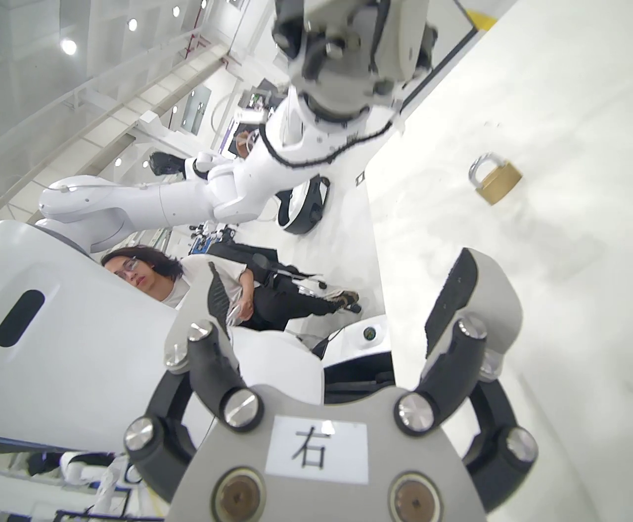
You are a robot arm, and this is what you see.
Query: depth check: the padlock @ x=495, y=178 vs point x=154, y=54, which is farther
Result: point x=154, y=54
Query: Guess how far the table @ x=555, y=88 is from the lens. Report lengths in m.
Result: ~0.250 meters
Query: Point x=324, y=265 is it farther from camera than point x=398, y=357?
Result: yes
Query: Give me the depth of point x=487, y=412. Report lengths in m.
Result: ~0.069 meters
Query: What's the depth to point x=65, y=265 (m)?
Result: ~0.295 meters
